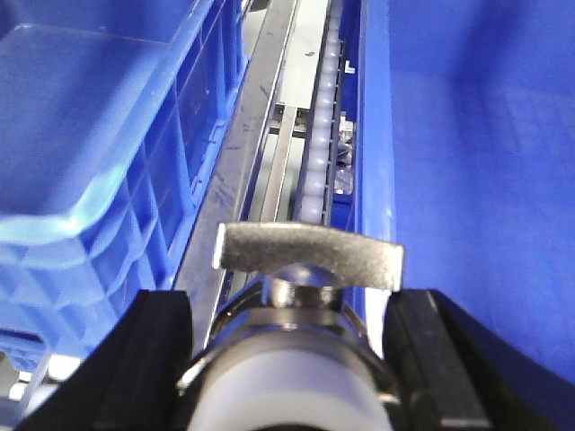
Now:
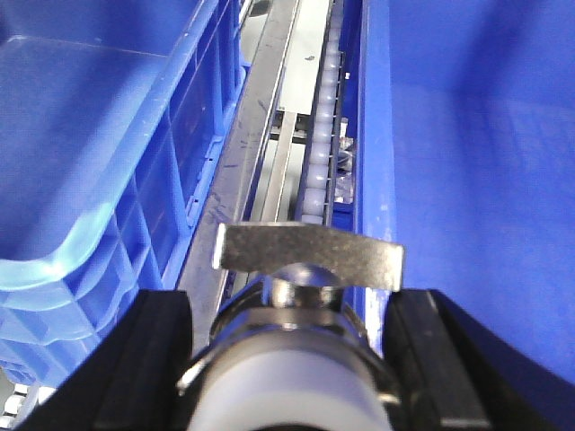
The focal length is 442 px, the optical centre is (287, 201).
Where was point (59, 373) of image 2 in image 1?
[72, 340]
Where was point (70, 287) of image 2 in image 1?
[85, 245]
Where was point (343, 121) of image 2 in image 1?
[343, 114]
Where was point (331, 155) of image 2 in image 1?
[331, 140]
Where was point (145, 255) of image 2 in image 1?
[153, 226]
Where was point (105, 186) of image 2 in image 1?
[117, 152]
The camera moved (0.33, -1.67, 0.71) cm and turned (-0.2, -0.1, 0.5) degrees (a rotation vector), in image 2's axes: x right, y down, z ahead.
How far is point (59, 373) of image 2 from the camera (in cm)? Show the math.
In image 1: (72, 340)
Lens distortion: small
With the camera's turn undone = (72, 340) rotated by (0.2, 0.1, -0.5) degrees = (74, 340)
Parallax in y = 340 − 373 = -33 px
Pixels from centre = 340 − 201 = 139 px
Depth = (focal length × move down − pixels from centre × move ahead) / parallax = (442 × (-1.67) − 139 × 0.71) / (-33) = (-738.14 − 98.69) / (-33) = -836.83 / (-33) = 25.4 cm
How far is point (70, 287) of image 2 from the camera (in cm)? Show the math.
In image 1: (85, 245)
Lens distortion: small
With the camera's turn undone = (85, 245) rotated by (0.2, 0.1, -0.5) degrees = (86, 245)
Parallax in y = 245 − 287 = -42 px
Pixels from centre = 245 − 201 = 44 px
Depth = (focal length × move down − pixels from centre × move ahead) / parallax = (442 × (-1.67) − 44 × 0.71) / (-42) = (-738.14 − 31.24) / (-42) = -769.38 / (-42) = 18.3 cm
